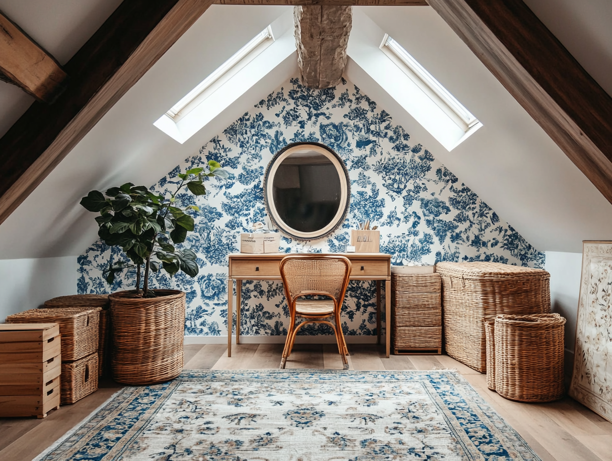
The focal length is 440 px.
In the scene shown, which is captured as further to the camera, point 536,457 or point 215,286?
point 215,286

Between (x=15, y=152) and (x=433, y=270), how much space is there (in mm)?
2994

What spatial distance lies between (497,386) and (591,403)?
0.48m

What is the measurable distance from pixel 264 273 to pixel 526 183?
6.46 feet

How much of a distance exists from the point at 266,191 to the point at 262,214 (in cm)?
21

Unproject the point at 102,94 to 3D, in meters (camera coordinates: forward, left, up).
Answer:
(1.94, 0.89, 0.60)

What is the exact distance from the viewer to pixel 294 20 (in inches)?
117

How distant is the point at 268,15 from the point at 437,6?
1079mm

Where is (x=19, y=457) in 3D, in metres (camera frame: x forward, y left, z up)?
(1.88, 1.21, -0.96)

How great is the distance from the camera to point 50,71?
1.78m

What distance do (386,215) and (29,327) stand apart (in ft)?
9.13

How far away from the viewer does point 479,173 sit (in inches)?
135

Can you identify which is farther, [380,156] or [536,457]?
[380,156]

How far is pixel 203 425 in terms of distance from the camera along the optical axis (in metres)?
2.23

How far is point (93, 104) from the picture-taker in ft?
6.38

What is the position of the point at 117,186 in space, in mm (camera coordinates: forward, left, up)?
(3346, 1419, 335)

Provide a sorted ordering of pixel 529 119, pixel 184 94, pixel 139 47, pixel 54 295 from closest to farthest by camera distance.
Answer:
1. pixel 139 47
2. pixel 529 119
3. pixel 184 94
4. pixel 54 295

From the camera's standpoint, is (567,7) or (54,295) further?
(54,295)

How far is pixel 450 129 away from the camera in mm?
3533

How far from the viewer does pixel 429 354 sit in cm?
359

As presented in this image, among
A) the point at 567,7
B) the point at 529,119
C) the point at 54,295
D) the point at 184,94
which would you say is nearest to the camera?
the point at 567,7

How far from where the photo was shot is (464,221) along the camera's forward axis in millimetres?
3936

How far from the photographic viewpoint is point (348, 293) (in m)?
3.95
